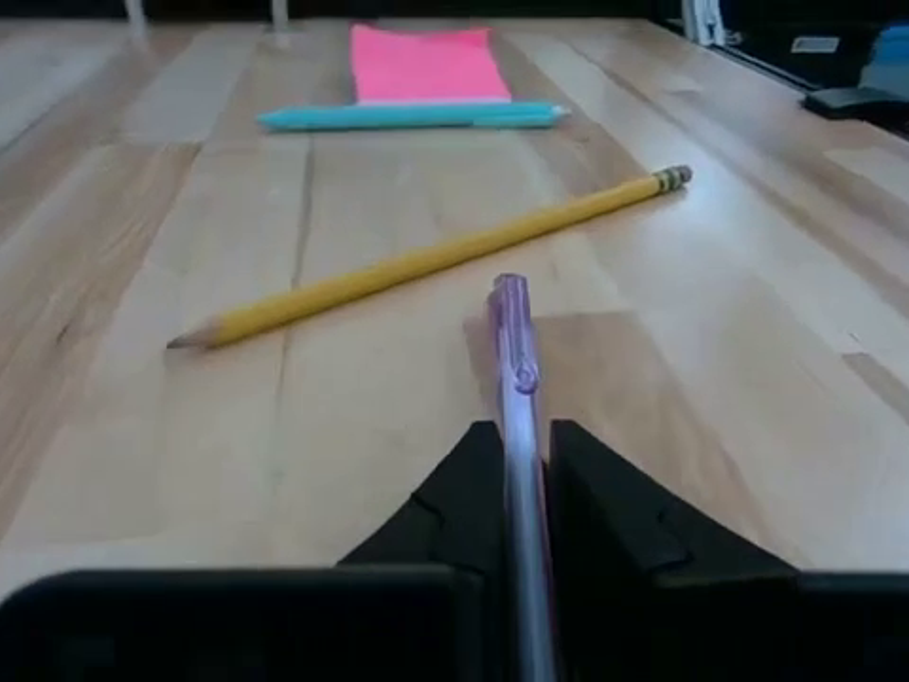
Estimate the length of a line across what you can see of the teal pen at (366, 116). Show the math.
Actual size ≈ 13.4 cm
Opposite edges: (258, 118), (563, 114)
Apparent size = sqrt((563 - 258)^2 + (118 - 114)^2) = 305 px
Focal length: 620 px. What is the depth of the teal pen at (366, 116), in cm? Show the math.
Depth = focal length * actual size / apparent size = 620 * 13.4 / 305 = 27.2 cm
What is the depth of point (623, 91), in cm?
30.6
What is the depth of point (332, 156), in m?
0.242
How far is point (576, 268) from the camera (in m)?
0.173
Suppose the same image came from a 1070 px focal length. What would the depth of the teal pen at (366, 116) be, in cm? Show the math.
Depth = focal length * actual size / apparent size = 1070 * 13.4 / 305 = 47.0 cm
